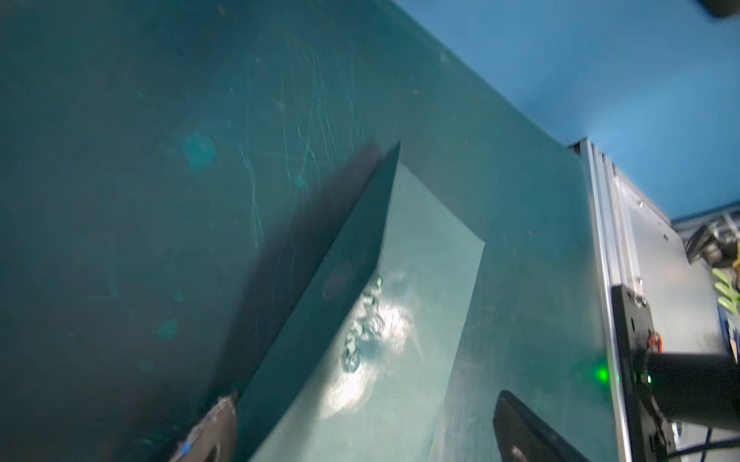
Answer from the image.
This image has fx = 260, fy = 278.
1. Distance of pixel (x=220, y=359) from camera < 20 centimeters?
yes
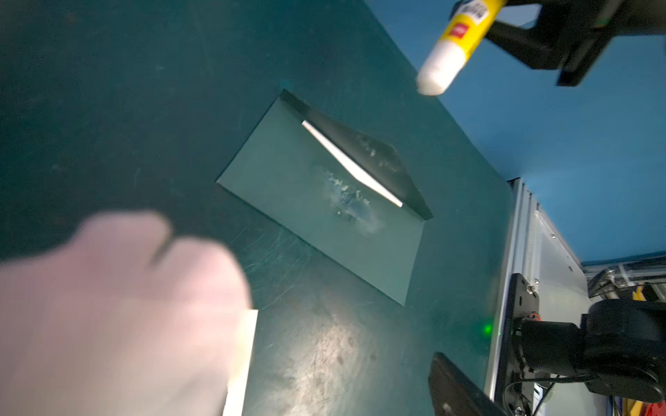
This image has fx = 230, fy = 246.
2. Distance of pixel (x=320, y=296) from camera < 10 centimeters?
no
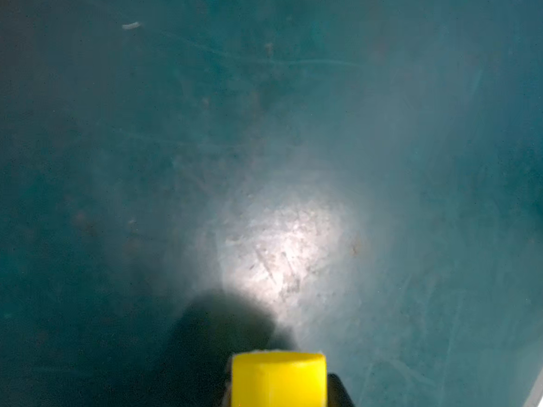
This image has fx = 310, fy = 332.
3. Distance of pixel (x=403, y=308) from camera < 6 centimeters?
no
